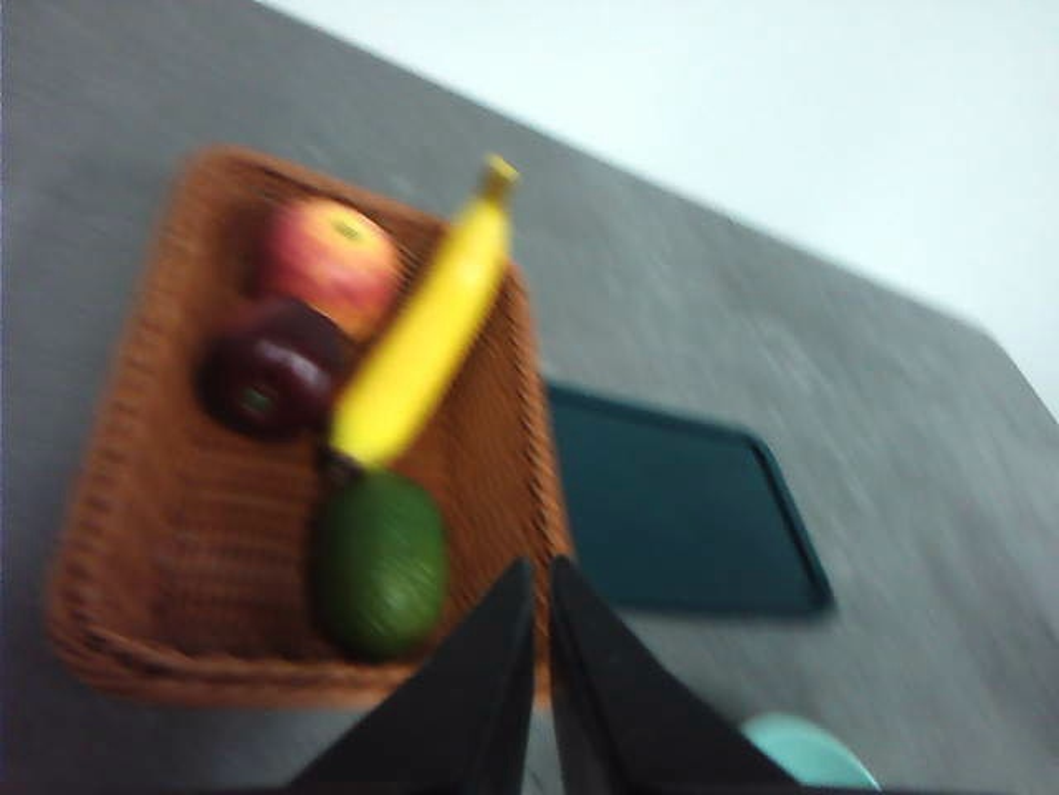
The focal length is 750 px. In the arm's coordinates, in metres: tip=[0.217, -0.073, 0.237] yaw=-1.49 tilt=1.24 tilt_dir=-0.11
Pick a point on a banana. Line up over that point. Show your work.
Banana: at (422, 323)
Going straight down, the gripper lands: below the picture
Error right in the picture ≈ 0.007 m
Error up in the picture ≈ 0.247 m
Picture right, in the arm's axes = (cos(yaw), sin(yaw)) = (cos(-1.49), sin(-1.49)) = (0.081, -0.997)
Picture up, in the arm's axes = (-sin(yaw), cos(yaw)) = (0.997, 0.081)
Move = error right × picture right + error up × picture up = 0.007 × (0.081, -0.997) + 0.247 × (0.997, 0.081) = (0.247, 0.013) m
New position = tip + move = (0.217, -0.073) + (0.247, 0.013) = (0.464, -0.060) m
Distance to move = √(0.247² + 0.013²) = 0.247 m
Lined up before the move (within 0.02 m)? 0.247 ≥ 0.02, so no
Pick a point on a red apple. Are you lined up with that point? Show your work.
Red apple: at (326, 262)
Going straight down, the gripper lands: below the picture
Error right in the picture ≈ -0.049 m
Error up in the picture ≈ 0.242 m
Picture right, in the arm's axes = (cos(yaw), sin(yaw)) = (cos(-1.49), sin(-1.49)) = (0.081, -0.997)
Picture up, in the arm's axes = (-sin(yaw), cos(yaw)) = (0.997, 0.081)
Move = error right × picture right + error up × picture up = -0.049 × (0.081, -0.997) + 0.242 × (0.997, 0.081) = (0.237, 0.068) m
New position = tip + move = (0.217, -0.073) + (0.237, 0.068) = (0.454, -0.005) m
Distance to move = √(0.237² + 0.068²) = 0.247 m
Lined up (within 0.02 m)? 0.247 ≥ 0.02, so no
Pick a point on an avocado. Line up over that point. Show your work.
Avocado: at (381, 562)
Going straight down, the gripper lands: below the picture
Error right in the picture ≈ 0.012 m
Error up in the picture ≈ 0.106 m
Picture right, in the arm's axes = (cos(yaw), sin(yaw)) = (cos(-1.49), sin(-1.49)) = (0.081, -0.997)
Picture up, in the arm's axes = (-sin(yaw), cos(yaw)) = (0.997, 0.081)
Move = error right × picture right + error up × picture up = 0.012 × (0.081, -0.997) + 0.106 × (0.997, 0.081) = (0.107, -0.003) m
New position = tip + move = (0.217, -0.073) + (0.107, -0.003) = (0.324, -0.076) m
Distance to move = √(0.107² + (-0.003)²) = 0.107 m
Lined up before the move (within 0.02 m)? 0.107 ≥ 0.02, so no
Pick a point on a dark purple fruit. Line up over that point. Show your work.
Dark purple fruit: at (270, 368)
Going straight down, the gripper lands: below the picture
Error right in the picture ≈ -0.054 m
Error up in the picture ≈ 0.178 m
Picture right, in the arm's axes = (cos(yaw), sin(yaw)) = (cos(-1.49), sin(-1.49)) = (0.081, -0.997)
Picture up, in the arm's axes = (-sin(yaw), cos(yaw)) = (0.997, 0.081)
Move = error right × picture right + error up × picture up = -0.054 × (0.081, -0.997) + 0.178 × (0.997, 0.081) = (0.173, 0.068) m
New position = tip + move = (0.217, -0.073) + (0.173, 0.068) = (0.390, -0.005) m
Distance to move = √(0.173² + 0.068²) = 0.186 m
Lined up before the move (within 0.02 m)? 0.186 ≥ 0.02, so no
